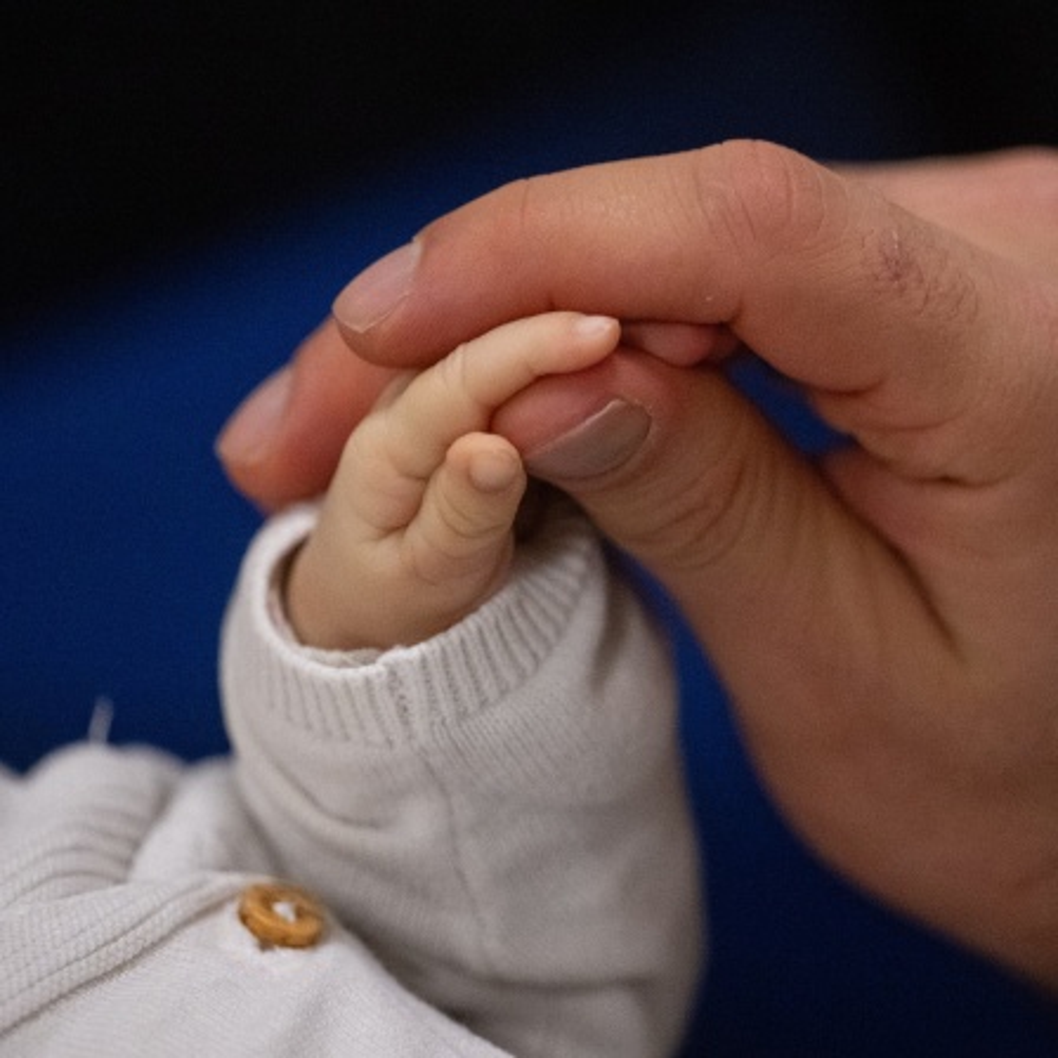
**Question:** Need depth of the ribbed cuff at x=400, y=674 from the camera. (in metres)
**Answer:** The ribbed cuff at x=400, y=674 sits about 0.321 meters away.

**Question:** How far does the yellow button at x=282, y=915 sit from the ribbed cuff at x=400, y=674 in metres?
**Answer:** Looks like 0.038 meters.

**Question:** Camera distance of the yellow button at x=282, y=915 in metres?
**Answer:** About 0.328 meters.

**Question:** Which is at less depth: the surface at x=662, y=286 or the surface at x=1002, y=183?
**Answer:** It looks like the surface at x=662, y=286 is nearer.

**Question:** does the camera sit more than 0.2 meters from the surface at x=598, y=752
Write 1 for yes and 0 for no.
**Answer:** 1

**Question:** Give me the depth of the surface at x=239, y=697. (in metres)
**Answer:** I'd say 0.347 meters.

